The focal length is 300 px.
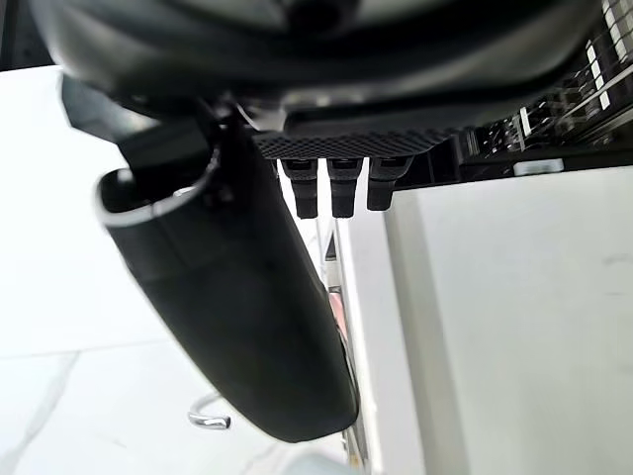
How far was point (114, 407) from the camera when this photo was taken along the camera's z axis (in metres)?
0.610

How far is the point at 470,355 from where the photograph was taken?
0.302 m

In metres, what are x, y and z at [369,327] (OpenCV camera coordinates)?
(0.044, 0.078, 0.275)

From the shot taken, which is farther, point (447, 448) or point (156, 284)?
point (447, 448)

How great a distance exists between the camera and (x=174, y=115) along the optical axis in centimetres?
4.8

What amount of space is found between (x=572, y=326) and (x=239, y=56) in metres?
0.402

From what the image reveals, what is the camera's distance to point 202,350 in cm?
6.1

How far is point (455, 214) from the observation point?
32.7 centimetres

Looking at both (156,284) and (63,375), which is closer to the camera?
(156,284)

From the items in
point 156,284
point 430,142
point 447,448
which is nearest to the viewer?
point 156,284

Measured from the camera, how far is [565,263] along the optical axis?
0.325m

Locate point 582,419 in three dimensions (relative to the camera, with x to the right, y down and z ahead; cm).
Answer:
(26.3, 17.9, 29.7)

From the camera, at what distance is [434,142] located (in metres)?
0.075

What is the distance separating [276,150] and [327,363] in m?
0.058

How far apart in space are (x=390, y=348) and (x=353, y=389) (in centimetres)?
19.9

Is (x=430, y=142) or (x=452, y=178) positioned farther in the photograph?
(x=452, y=178)

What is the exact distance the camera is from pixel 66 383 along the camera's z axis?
0.607m

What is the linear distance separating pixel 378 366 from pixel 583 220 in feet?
0.944

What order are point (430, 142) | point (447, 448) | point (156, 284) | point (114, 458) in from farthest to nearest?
point (114, 458), point (447, 448), point (430, 142), point (156, 284)

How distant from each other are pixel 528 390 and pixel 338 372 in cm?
32.1

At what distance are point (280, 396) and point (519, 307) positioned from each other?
1.077 feet

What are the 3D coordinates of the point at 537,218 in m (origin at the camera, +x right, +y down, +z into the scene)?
(0.240, -0.027, 0.333)

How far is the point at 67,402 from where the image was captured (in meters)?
0.602
